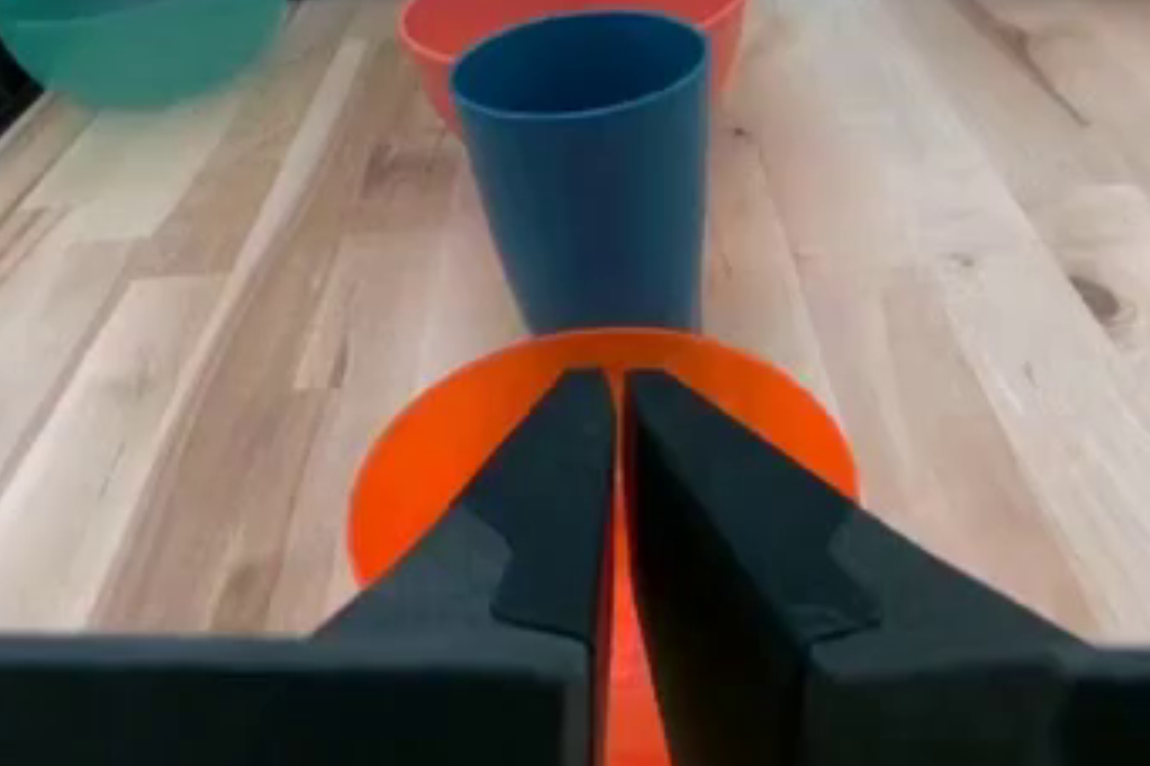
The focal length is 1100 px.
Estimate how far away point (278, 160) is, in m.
0.536
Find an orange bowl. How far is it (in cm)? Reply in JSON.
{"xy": [429, 450], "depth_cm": 28.9}
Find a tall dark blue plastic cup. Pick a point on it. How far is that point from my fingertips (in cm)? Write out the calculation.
Where the fingertips would meet: at (612, 408), depth ~ 10.9 cm
Tall dark blue plastic cup: at (551, 72), depth ~ 35.6 cm
Ahead = object depth - fingertip depth = 35.6 - 10.9 = 24.7 cm
Right of the fingertips ~ 0.4 cm
Down from the fingertips ~ -6.7 cm
Straight-line distance = sqrt(ahead**2 + right**2 + down**2) = sqrt(24.7**2 + 0.4**2 + (-6.7)**2) = 25.6 cm
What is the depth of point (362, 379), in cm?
37.7
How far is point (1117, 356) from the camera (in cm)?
33.2
